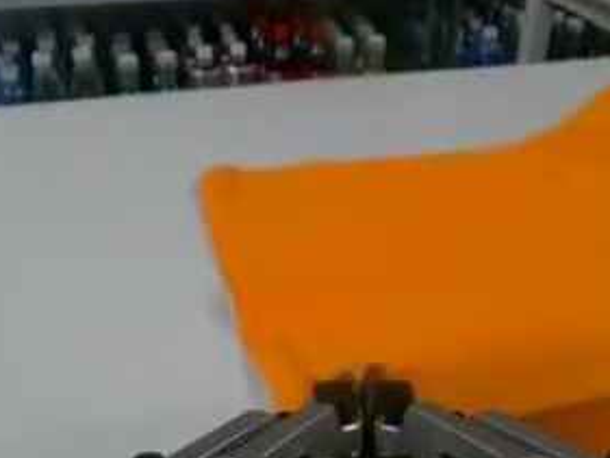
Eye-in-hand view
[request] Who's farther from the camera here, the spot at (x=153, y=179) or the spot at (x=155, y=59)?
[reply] the spot at (x=155, y=59)
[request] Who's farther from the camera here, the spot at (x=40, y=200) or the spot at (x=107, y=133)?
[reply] the spot at (x=107, y=133)
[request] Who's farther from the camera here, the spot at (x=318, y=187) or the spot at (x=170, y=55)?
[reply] the spot at (x=170, y=55)
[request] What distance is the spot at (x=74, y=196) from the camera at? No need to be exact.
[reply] approx. 52 centimeters
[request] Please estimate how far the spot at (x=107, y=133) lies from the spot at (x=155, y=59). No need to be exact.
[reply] approx. 81 centimeters
